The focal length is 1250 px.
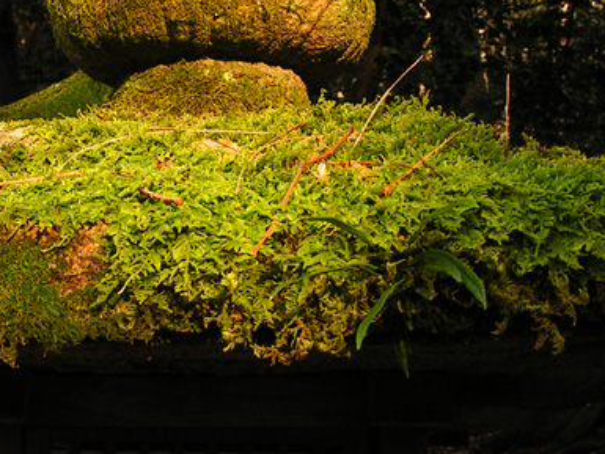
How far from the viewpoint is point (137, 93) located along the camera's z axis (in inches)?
145

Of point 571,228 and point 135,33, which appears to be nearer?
point 571,228

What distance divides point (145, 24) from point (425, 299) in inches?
53.6

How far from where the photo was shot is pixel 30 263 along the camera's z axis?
2618mm

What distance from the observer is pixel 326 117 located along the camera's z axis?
3442 millimetres

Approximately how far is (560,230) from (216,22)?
1.31 meters

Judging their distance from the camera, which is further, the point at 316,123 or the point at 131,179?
the point at 316,123

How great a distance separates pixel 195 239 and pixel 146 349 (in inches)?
12.3

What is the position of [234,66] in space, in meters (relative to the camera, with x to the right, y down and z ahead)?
(-0.20, -0.47, 3.66)

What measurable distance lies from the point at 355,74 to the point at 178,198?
31.9ft

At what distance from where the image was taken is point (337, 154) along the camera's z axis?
2993 mm

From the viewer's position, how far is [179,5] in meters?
3.53

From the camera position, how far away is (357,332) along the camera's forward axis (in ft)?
8.27

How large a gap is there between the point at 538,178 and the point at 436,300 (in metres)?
0.38

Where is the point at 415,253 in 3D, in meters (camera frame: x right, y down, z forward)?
(0.23, 0.05, 2.59)

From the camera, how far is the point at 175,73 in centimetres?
366

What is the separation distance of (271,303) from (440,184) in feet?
1.56

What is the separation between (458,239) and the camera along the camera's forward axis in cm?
259

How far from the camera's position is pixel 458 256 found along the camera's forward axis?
2.61 m

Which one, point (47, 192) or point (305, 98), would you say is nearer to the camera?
point (47, 192)

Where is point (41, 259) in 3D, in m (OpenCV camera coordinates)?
(-0.55, 0.07, 2.62)
